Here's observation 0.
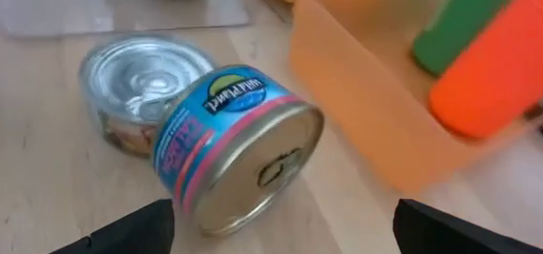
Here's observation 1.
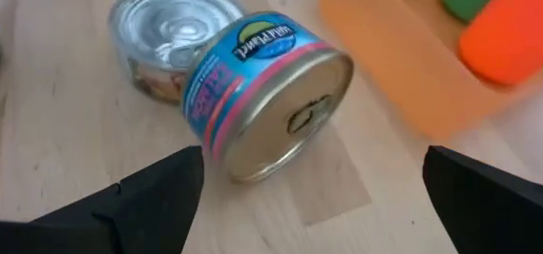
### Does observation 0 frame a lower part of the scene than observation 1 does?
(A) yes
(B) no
(B) no

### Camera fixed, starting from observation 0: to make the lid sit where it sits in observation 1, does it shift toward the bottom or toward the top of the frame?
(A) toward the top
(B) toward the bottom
(A) toward the top

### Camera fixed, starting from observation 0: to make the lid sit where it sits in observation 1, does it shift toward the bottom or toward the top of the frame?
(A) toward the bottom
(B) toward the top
(B) toward the top

